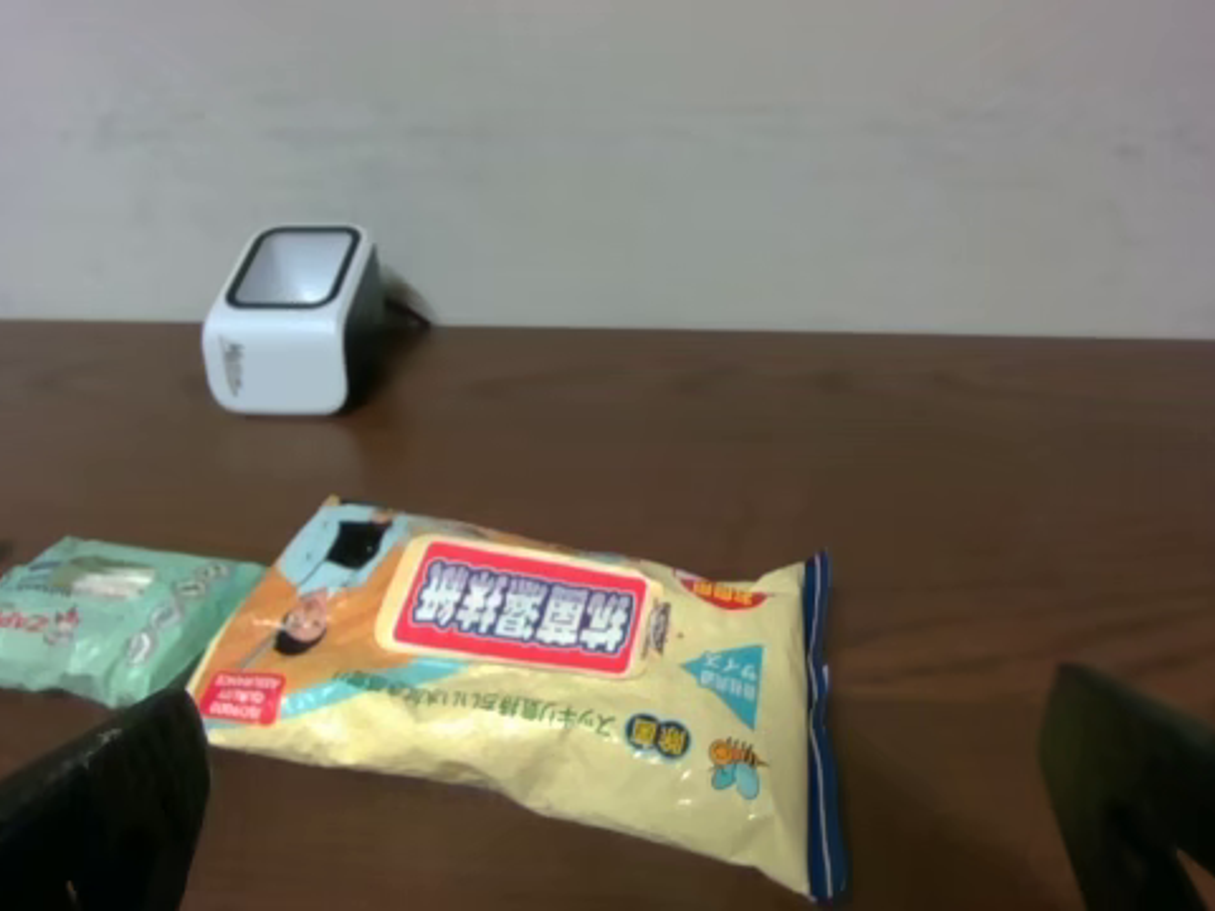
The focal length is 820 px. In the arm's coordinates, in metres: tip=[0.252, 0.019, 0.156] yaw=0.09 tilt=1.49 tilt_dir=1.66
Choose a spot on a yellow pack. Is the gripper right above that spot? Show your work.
Yellow pack: pixel (596, 684)
Where the gripper would land: below the picture
Offset right in the picture: about -0.004 m
Offset up in the picture: about 0.122 m
Picture right, in the arm's axes = (cos(yaw), sin(yaw)) = (cos(0.09), sin(0.09)) = (0.996, 0.090)
Picture up, in the arm's axes = (-sin(yaw), cos(yaw)) = (-0.090, 0.996)
Move = offset right * picture right + offset up * picture up = -0.004 * (0.996, 0.090) + 0.122 * (-0.090, 0.996) = (-0.015, 0.121) m
New position = tip + move = (0.252, 0.019) + (-0.015, 0.121) = (0.237, 0.140) m
Distance to move = sqrt((-0.015)^2 + 0.121^2) = 0.122 m
Lined up (within 0.02 m)? 0.122 >= 0.02, so no
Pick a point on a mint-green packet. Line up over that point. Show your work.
Mint-green packet: pixel (94, 621)
Where the gripper would land: below the picture
Offset right in the picture: about -0.193 m
Offset up in the picture: about 0.169 m
Picture right, in the arm's axes = (cos(yaw), sin(yaw)) = (cos(0.09), sin(0.09)) = (0.996, 0.090)
Picture up, in the arm's axes = (-sin(yaw), cos(yaw)) = (-0.090, 0.996)
Move = offset right * picture right + offset up * picture up = -0.193 * (0.996, 0.090) + 0.169 * (-0.090, 0.996) = (-0.207, 0.151) m
New position = tip + move = (0.252, 0.019) + (-0.207, 0.151) = (0.045, 0.170) m
Distance to move = sqrt((-0.207)^2 + 0.151^2) = 0.256 m
Lined up before moving (within 0.02 m)? 0.256 >= 0.02, so no
